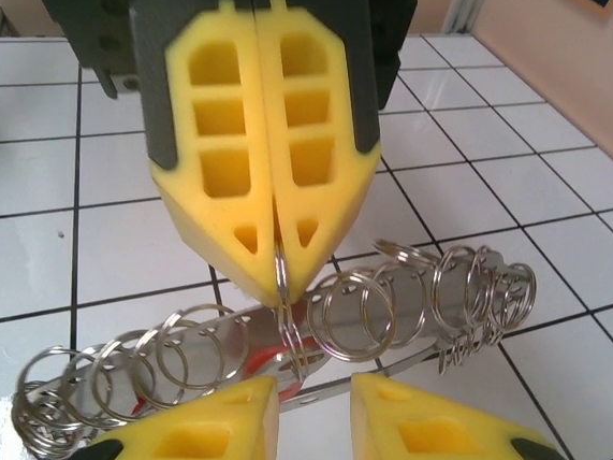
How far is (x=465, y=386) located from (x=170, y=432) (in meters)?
0.28

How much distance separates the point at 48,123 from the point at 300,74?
1.378ft

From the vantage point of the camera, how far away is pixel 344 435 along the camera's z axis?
26.5cm

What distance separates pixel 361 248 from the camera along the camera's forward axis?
37.1 cm

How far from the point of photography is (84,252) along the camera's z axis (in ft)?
1.09

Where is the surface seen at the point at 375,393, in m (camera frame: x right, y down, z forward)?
(0.013, 0.030, 0.078)

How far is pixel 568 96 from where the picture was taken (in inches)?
23.83

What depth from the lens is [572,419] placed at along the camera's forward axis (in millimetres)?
292

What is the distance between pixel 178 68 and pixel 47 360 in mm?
259

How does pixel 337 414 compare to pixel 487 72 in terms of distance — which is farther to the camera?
pixel 487 72

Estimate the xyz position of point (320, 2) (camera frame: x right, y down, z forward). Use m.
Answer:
(0.003, -0.051, 0.096)

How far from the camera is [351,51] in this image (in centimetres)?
9.7

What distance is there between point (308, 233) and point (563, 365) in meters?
0.32

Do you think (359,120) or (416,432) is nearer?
(416,432)

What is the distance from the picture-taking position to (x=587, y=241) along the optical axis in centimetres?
41.7

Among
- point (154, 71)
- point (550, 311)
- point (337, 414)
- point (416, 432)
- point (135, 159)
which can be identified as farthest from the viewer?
point (135, 159)

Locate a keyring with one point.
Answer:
(341,315)

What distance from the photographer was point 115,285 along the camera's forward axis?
12.42 inches
